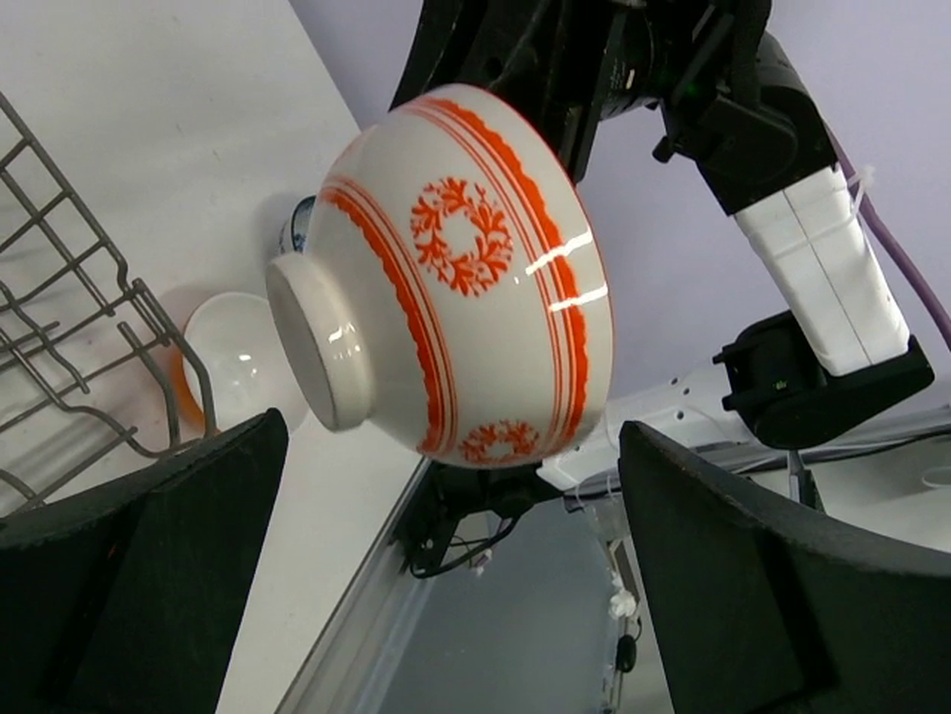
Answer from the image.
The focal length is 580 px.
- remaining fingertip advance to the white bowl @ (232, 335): 0.23 m
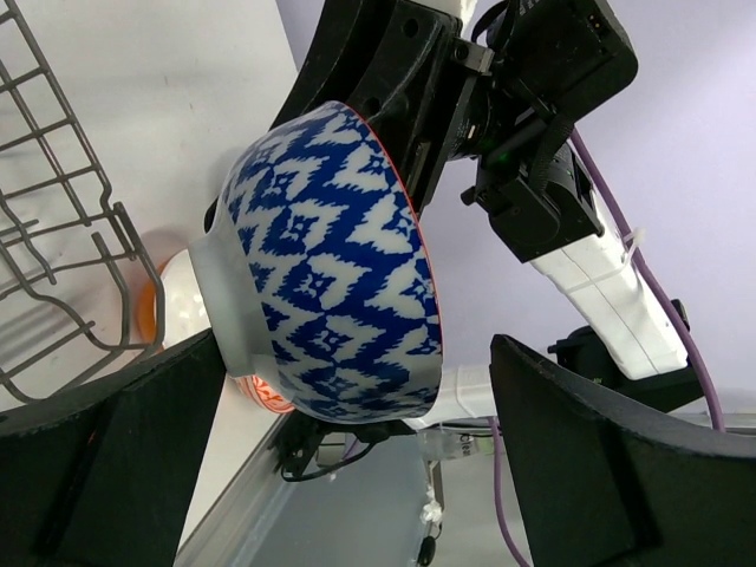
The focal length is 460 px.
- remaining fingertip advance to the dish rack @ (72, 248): 0.17 m
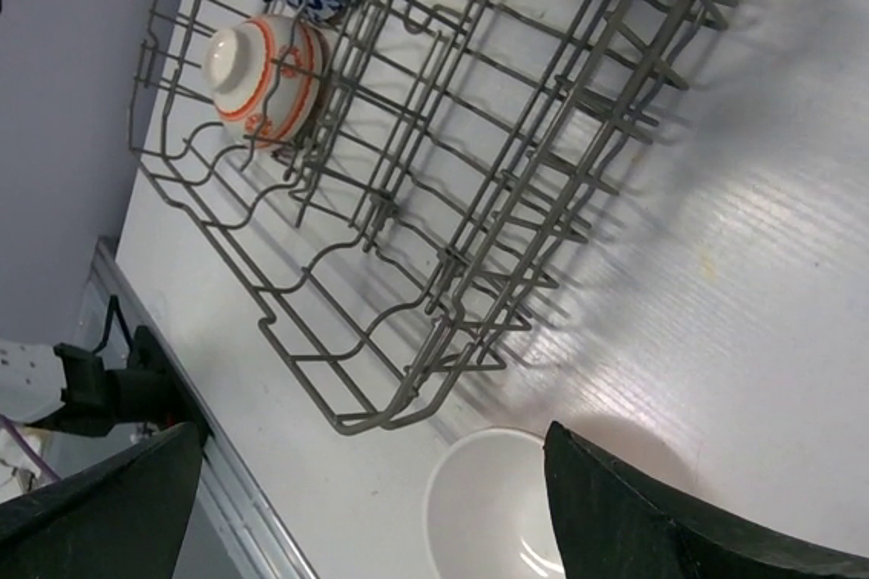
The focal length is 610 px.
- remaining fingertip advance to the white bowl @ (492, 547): 0.07 m
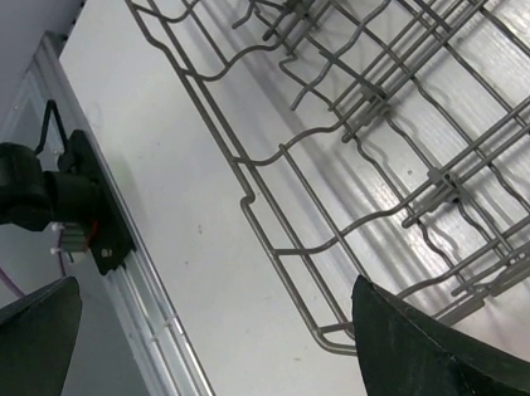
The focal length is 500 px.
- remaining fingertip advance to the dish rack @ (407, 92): 0.22 m
